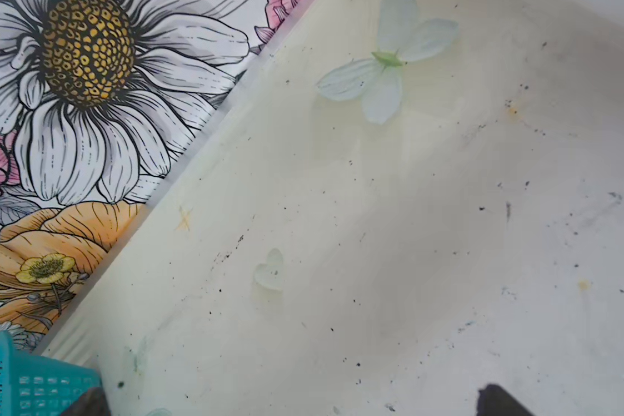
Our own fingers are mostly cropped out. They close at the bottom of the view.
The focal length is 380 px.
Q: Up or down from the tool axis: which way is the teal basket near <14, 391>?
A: down
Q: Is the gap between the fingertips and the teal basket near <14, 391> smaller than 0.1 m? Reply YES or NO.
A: NO
